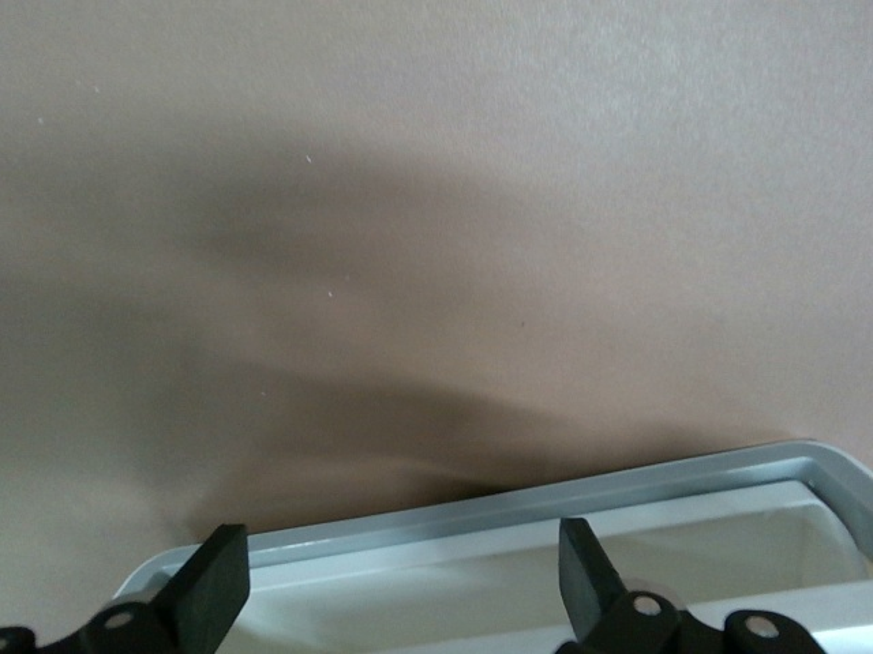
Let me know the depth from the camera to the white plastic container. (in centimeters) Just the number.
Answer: 18
